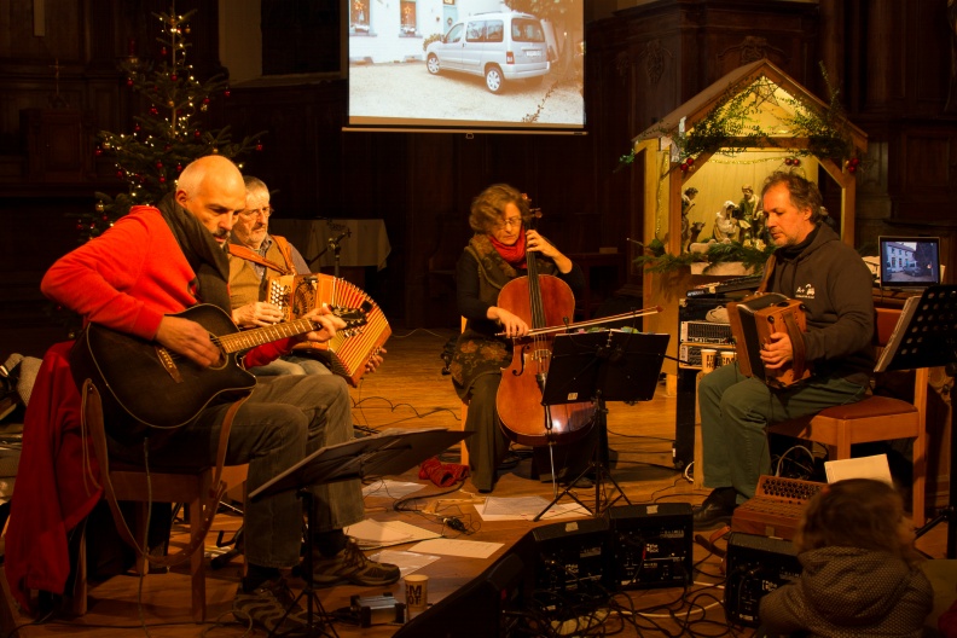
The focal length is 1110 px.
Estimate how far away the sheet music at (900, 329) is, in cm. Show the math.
Endpoints: (920, 296), (891, 370)
Real size ≈ 29.9 cm
Size in the image = √((920 - 891)² + (370 - 296)²) = 79 px
Depth = focal length × real size / size in the image = 1110 × 29.9 / 79 = 420.1 cm
